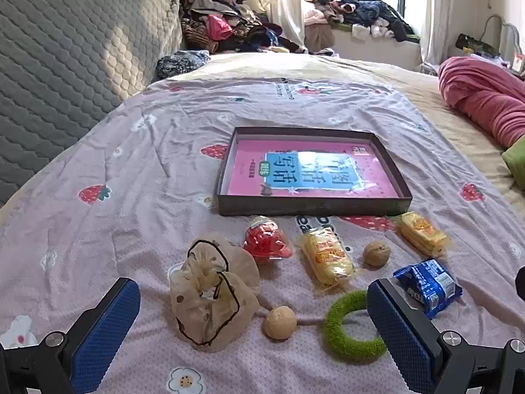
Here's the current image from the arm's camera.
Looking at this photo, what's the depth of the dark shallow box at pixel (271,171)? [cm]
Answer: 48.0 centimetres
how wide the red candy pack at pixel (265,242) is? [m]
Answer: 0.045 metres
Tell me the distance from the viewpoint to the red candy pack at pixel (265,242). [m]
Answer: 0.291 metres
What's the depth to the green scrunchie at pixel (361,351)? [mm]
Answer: 205 millimetres
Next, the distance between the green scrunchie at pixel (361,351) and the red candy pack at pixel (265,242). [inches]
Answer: 6.0 inches
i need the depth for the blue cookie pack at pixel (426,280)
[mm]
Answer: 254 millimetres
